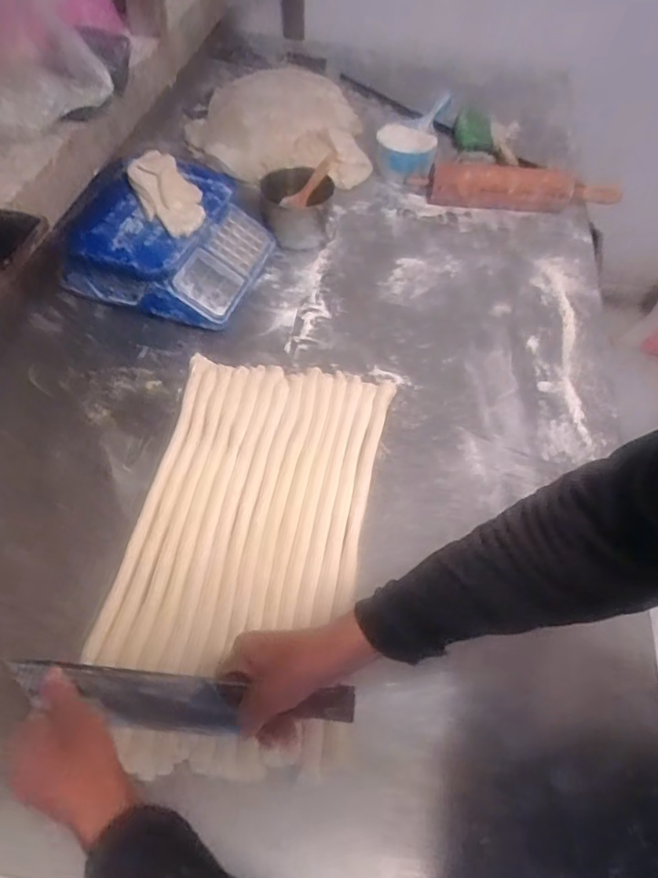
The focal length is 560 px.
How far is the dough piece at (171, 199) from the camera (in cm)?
98.7
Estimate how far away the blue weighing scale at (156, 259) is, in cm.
100.5
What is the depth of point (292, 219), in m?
1.023
